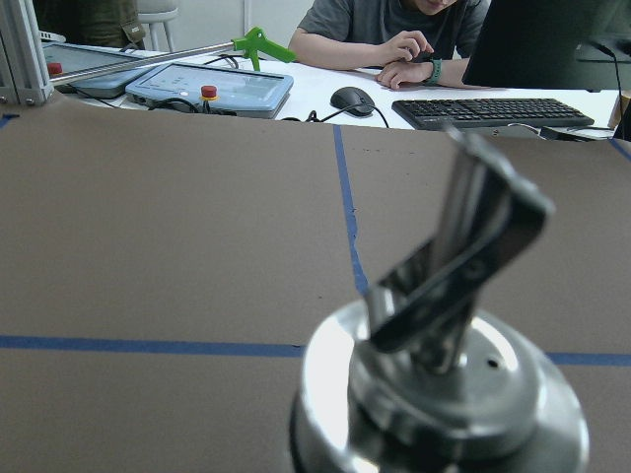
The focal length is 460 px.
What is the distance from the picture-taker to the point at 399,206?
0.46 meters

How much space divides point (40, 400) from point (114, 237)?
0.15 m

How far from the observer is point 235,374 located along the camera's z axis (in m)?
0.28

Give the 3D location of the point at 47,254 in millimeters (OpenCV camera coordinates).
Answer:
(-209, 15, 353)

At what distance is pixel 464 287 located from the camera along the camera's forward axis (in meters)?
0.16

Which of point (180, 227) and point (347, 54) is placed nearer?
point (180, 227)

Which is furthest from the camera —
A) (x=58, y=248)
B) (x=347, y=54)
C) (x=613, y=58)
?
(x=347, y=54)

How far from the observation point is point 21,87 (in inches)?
21.77

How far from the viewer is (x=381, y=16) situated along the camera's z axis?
1244 millimetres

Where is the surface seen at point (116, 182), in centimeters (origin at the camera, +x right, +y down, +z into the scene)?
(-19.7, -5.2, 45.1)

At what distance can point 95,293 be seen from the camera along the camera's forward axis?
12.77 inches

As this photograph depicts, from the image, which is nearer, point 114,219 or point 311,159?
point 114,219

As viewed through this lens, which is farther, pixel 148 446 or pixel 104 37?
pixel 104 37

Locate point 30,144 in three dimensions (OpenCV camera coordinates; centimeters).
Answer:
(-31.4, -9.9, 49.8)

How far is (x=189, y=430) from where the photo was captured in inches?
9.72

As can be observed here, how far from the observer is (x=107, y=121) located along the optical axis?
566mm

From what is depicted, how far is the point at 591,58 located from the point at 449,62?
0.45 meters

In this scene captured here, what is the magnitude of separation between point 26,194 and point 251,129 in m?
0.27

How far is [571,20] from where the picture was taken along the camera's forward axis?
694mm

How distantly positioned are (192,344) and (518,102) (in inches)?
39.86

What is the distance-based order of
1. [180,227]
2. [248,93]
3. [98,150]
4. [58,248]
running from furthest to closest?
[248,93], [98,150], [180,227], [58,248]

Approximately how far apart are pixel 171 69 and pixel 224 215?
70.8cm

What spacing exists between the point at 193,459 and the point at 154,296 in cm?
13.0
